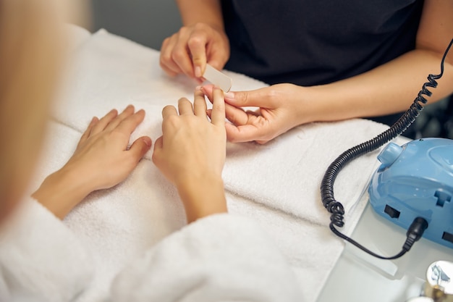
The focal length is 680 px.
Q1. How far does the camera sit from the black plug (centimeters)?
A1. Roughly 92.4 cm

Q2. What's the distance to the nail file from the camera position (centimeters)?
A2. Roughly 109.5 cm

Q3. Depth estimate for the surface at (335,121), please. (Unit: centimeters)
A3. Roughly 110.7 cm

